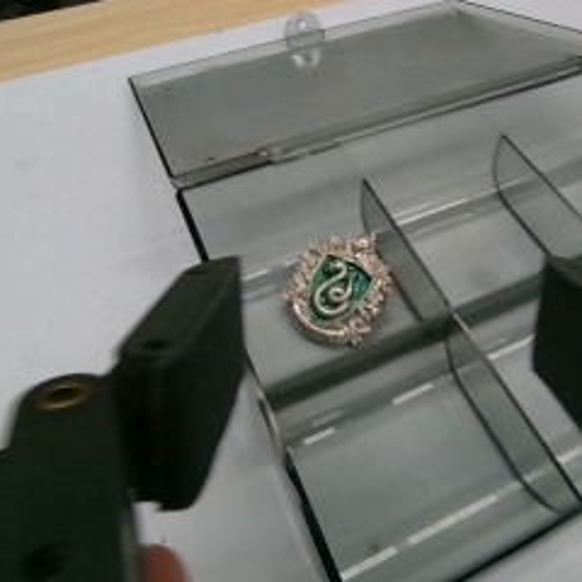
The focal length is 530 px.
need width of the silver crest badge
The silver crest badge: about 3.2 cm.
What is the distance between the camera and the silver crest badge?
Roughly 17.7 cm.
